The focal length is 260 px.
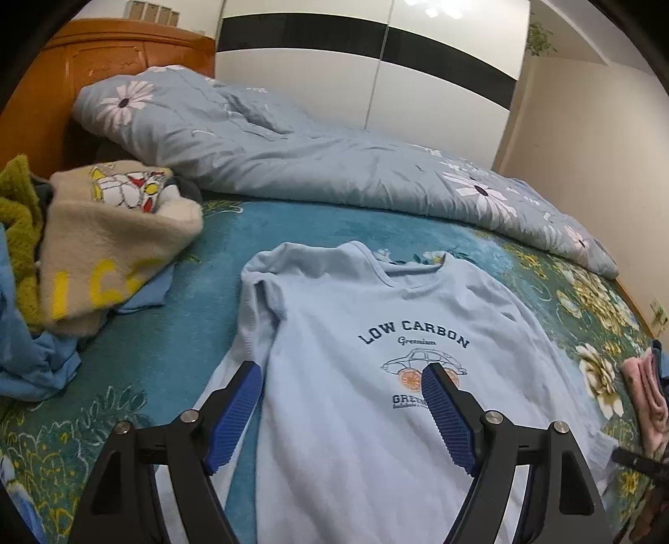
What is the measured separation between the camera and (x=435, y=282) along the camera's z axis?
359mm

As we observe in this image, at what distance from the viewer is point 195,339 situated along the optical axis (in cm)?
22.7

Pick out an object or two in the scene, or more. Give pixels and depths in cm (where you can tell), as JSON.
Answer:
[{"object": "blue daisy duvet", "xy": [292, 155], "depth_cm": 51.2}, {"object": "teal flowered blanket", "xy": [145, 356], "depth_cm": 19.7}, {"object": "light blue long-sleeved shirt", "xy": [359, 302], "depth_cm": 29.9}, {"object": "wooden headboard", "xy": [104, 63]}]

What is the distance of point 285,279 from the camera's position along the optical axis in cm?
30.2

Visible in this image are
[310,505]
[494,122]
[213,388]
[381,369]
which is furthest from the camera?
[494,122]

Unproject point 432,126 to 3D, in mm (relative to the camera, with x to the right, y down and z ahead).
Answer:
(639, -1146, 1397)

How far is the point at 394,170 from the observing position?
55.3 centimetres

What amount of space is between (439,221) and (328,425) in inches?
19.39

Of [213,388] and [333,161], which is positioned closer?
[213,388]

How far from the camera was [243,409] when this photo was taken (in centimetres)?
9.0

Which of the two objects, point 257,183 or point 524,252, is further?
point 524,252

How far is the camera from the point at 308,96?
1.253 metres

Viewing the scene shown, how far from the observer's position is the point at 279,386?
19.7 centimetres

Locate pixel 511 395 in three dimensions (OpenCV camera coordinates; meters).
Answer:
(0.192, 0.113, 0.223)

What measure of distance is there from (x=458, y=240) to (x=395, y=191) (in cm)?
16.4

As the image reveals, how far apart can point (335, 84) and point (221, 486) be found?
180.4 centimetres

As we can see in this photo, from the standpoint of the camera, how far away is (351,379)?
0.730 ft

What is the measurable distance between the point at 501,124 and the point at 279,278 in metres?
2.063
